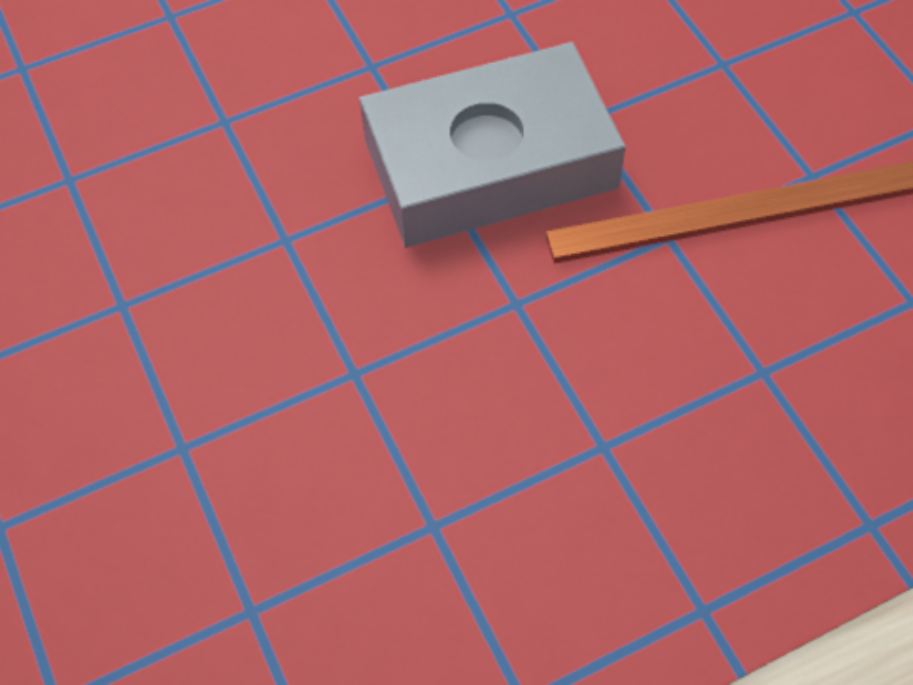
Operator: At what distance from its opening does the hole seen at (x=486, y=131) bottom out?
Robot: 6 mm
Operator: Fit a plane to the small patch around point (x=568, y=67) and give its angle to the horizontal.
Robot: 0°
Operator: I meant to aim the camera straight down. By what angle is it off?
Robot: 30°
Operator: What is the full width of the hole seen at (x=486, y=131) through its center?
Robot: 23 mm
